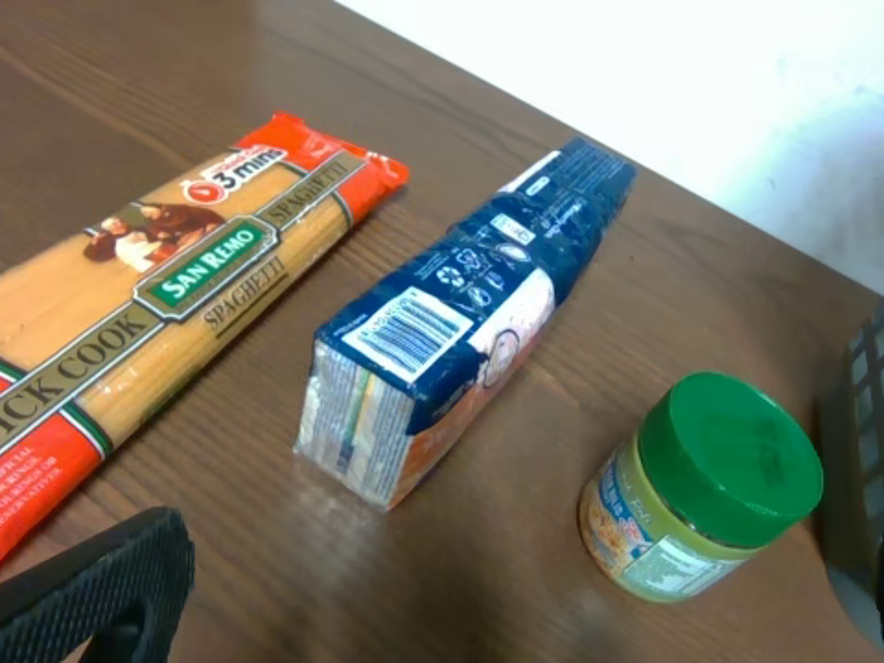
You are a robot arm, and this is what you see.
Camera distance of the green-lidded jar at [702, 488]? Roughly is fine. 21 cm
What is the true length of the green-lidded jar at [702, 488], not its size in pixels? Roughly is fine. 10 cm
